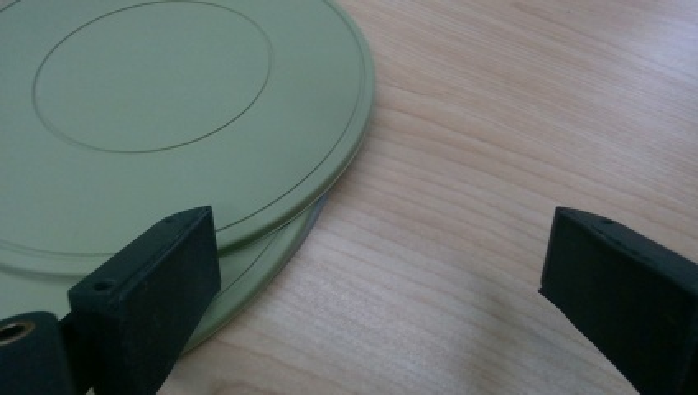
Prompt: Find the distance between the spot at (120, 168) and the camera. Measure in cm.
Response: 11.3 cm

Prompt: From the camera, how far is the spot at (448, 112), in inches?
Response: 5.9 in

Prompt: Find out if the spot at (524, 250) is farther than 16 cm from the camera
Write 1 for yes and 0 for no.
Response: 0

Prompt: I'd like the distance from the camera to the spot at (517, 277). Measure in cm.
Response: 11.6 cm

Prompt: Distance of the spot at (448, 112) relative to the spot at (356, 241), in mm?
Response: 71 mm

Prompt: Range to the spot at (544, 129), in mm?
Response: 149 mm

